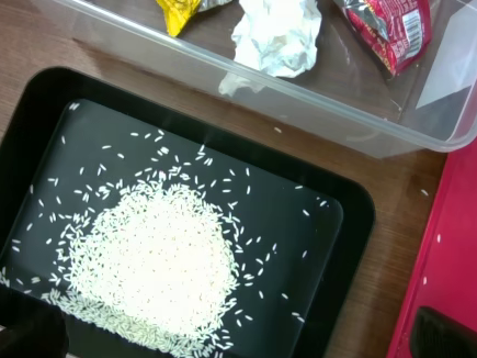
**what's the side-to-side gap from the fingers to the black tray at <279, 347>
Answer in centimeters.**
3 cm right

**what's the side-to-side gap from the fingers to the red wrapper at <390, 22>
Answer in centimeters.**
11 cm right

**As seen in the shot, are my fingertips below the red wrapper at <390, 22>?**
Yes

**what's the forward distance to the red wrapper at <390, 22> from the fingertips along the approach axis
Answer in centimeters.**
About 21 cm

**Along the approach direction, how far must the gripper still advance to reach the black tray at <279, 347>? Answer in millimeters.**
About 132 mm

